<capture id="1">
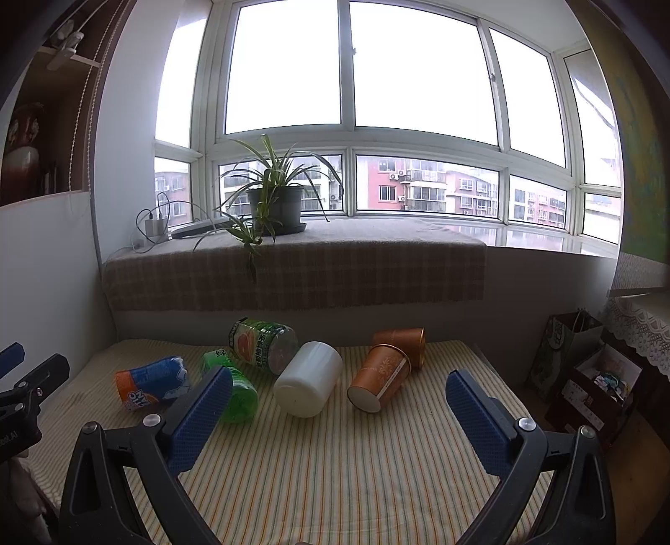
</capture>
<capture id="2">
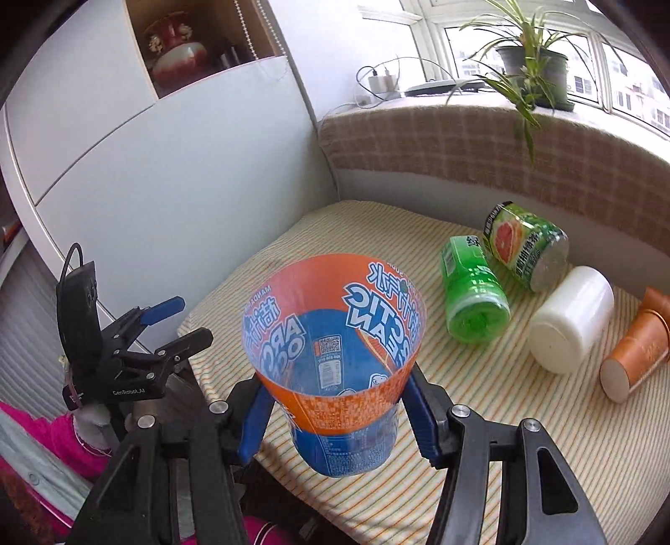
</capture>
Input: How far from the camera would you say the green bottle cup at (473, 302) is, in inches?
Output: 8
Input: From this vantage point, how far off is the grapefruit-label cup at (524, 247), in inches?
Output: 9
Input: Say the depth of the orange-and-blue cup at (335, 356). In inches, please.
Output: 5
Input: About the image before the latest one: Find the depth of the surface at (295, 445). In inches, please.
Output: 11
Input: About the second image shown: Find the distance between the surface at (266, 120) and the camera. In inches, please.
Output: 18
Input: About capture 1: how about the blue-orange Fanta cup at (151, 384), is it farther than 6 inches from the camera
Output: Yes
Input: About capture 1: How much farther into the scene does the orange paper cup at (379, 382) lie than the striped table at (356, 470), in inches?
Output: 3
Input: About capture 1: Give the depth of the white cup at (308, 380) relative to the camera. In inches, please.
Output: 12
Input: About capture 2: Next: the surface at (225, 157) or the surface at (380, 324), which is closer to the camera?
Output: surface at (380, 324)
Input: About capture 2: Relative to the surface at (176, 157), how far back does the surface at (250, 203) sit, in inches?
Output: 6
